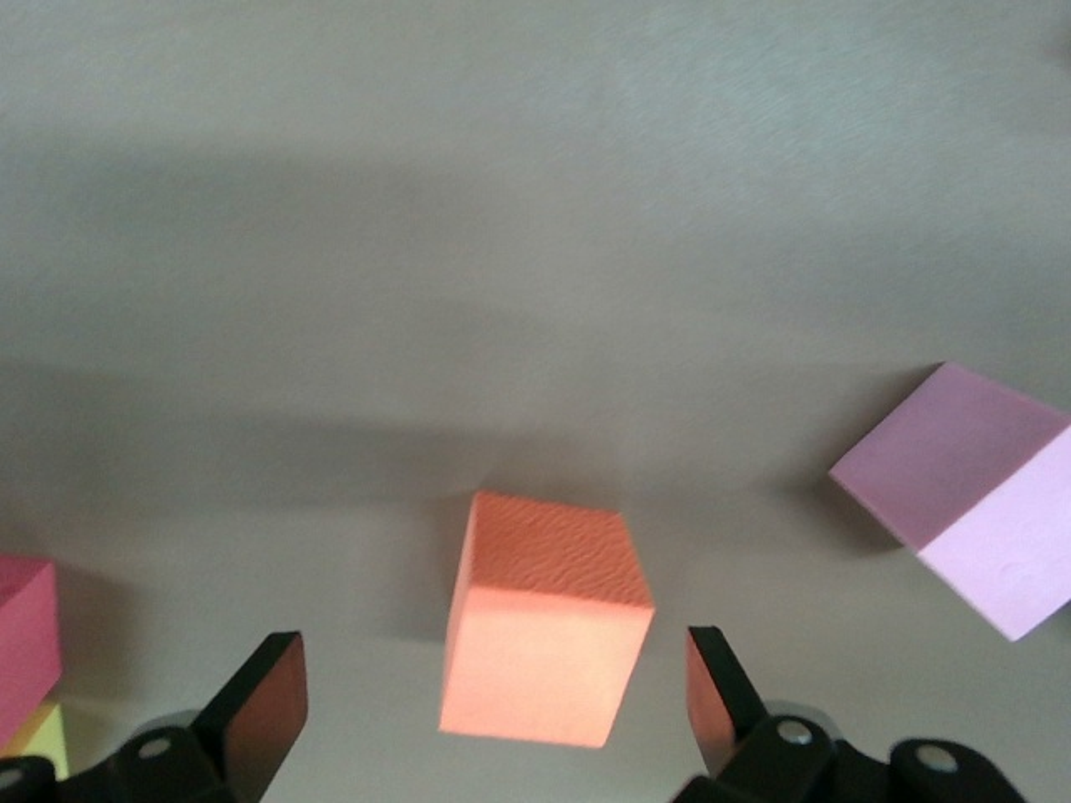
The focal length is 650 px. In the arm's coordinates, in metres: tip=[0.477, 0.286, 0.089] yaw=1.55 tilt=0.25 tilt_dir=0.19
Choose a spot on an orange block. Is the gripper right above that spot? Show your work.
Orange block: at (553, 609)
Spot straight below the gripper: (496, 473)
Error right in the image ≈ 0.017 m
Error up in the image ≈ -0.020 m
Image right, in the arm's axes = (cos(yaw), sin(yaw)) = (cos(1.55), sin(1.55)) = (0.021, 1.000)
Image up, in the arm's axes = (-sin(yaw), cos(yaw)) = (-1.000, 0.021)
Move = error right × image right + error up × image up = 0.017 × (0.021, 1.000) + (-0.020) × (-1.000, 0.021) = (0.020, 0.017) m
Goal = tip + move = (0.477, 0.286) + (0.020, 0.017) = (0.497, 0.303) m
Length of the move = √(0.020² + 0.017²) = 0.026 m
Lined up (within 0.02 m)? 0.026 ≥ 0.02, so no
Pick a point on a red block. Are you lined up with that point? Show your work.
Red block: at (27, 577)
Spot straight below the gripper: (496, 473)
Error right in the image ≈ -0.174 m
Error up in the image ≈ -0.030 m
Image right, in the arm's axes = (cos(yaw), sin(yaw)) = (cos(1.55), sin(1.55)) = (0.021, 1.000)
Image up, in the arm's axes = (-sin(yaw), cos(yaw)) = (-1.000, 0.021)
Move = error right × image right + error up × image up = -0.174 × (0.021, 1.000) + (-0.030) × (-1.000, 0.021) = (0.026, -0.175) m
Goal = tip + move = (0.477, 0.286) + (0.026, -0.175) = (0.503, 0.111) m
Length of the move = √(0.026² + (-0.175)²) = 0.177 m
Lined up (within 0.02 m)? 0.177 ≥ 0.02, so no
